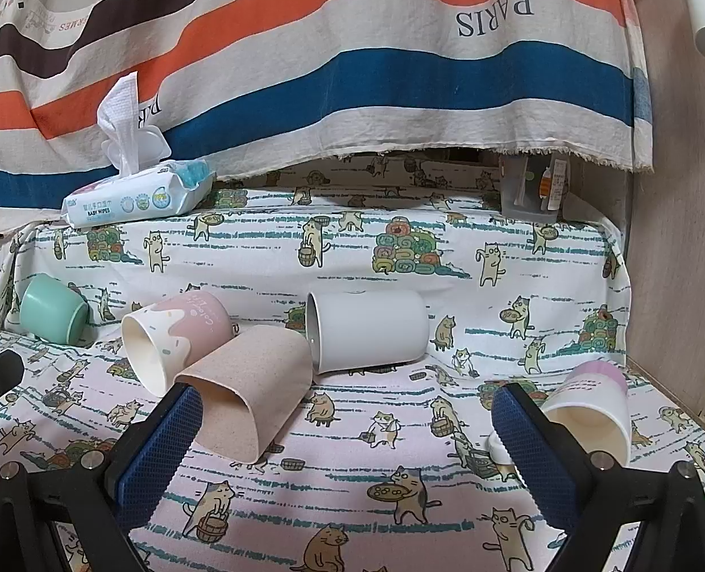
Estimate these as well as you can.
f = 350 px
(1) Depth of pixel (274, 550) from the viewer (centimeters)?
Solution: 14.8 centimeters
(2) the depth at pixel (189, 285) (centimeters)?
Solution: 38.1 centimeters
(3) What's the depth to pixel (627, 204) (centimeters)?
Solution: 34.8 centimeters
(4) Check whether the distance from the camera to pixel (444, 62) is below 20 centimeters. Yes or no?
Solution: no
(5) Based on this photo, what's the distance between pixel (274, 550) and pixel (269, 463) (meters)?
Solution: 0.075 meters
